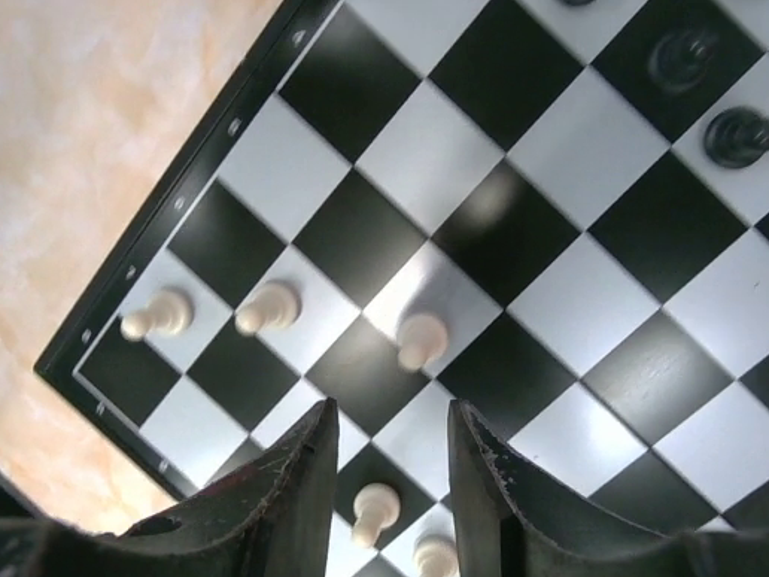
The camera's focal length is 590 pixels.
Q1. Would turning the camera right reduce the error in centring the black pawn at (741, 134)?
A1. yes

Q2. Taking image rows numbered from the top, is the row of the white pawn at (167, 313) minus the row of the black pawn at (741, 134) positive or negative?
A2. positive

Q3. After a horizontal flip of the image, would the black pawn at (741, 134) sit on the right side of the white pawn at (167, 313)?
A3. no

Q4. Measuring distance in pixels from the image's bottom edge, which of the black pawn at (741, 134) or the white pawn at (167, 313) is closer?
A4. the white pawn

